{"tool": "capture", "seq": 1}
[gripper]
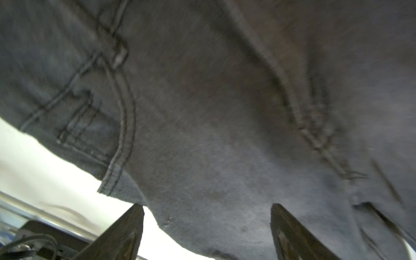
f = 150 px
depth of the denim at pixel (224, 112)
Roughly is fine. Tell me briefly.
4 inches or so.
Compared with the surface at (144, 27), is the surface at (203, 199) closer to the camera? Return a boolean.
False
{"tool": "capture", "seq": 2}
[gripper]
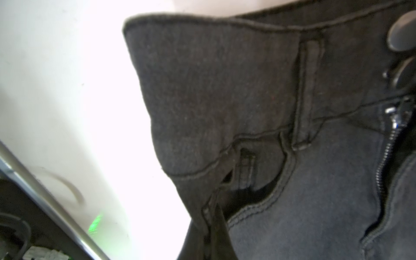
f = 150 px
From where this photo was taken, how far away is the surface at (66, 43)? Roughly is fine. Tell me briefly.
Maybe 3 inches.
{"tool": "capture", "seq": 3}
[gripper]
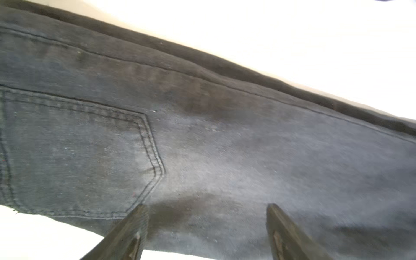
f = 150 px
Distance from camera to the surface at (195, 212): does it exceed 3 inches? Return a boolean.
True
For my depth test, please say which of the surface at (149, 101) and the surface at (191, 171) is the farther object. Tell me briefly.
Farther: the surface at (191, 171)
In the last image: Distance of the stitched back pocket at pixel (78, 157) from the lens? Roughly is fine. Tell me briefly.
Around 5 inches.
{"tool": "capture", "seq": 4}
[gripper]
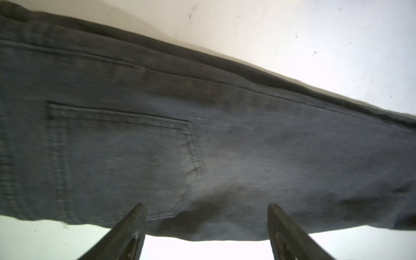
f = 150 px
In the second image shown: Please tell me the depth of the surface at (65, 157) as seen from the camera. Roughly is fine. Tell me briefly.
About 5 inches.
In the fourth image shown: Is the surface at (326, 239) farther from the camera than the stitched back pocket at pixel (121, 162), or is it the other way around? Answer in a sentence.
The surface at (326, 239) is farther.
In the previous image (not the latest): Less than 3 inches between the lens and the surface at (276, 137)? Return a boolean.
False
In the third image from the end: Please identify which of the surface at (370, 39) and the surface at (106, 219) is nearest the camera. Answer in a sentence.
The surface at (370, 39) sits closer.
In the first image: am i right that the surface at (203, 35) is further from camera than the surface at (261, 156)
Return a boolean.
False
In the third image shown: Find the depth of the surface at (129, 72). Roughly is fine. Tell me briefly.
About 5 inches.
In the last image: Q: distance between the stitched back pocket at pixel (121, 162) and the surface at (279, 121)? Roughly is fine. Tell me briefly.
6 inches
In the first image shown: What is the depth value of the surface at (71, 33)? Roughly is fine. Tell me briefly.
3 inches or so.
